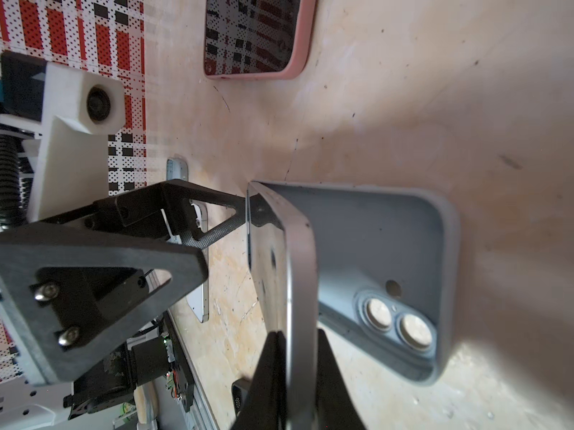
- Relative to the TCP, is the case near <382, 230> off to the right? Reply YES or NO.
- YES
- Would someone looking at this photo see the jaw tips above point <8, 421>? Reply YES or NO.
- YES.
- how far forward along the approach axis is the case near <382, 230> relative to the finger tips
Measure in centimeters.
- Around 3.6 cm forward.
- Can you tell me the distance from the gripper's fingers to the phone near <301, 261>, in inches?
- Roughly 1.9 in.
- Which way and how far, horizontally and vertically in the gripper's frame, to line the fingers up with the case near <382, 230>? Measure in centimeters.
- The gripper should go 4.5 cm right and 2.8 cm up.
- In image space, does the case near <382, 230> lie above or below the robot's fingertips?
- In the picture, the case near <382, 230> is above the robot's fingertips.
